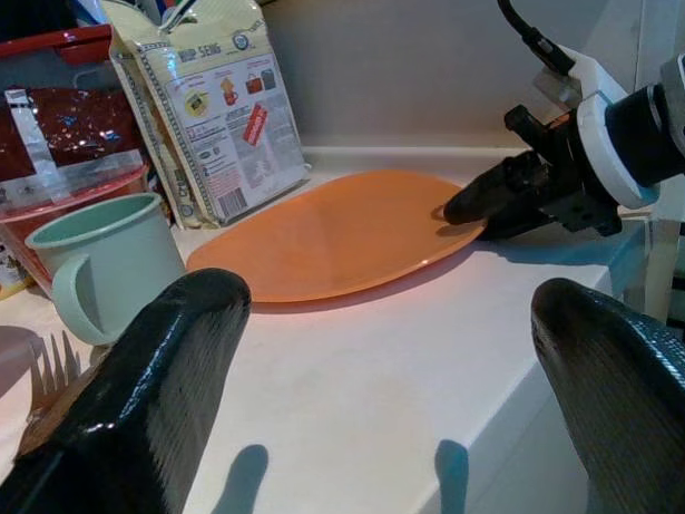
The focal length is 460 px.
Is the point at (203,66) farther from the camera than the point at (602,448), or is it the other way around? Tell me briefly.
Farther: the point at (203,66)
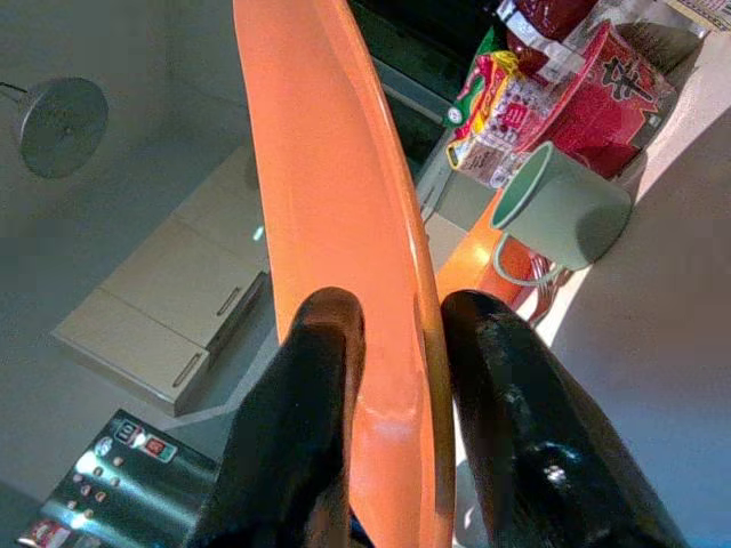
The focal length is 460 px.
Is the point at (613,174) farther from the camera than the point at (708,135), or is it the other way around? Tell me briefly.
Farther: the point at (613,174)
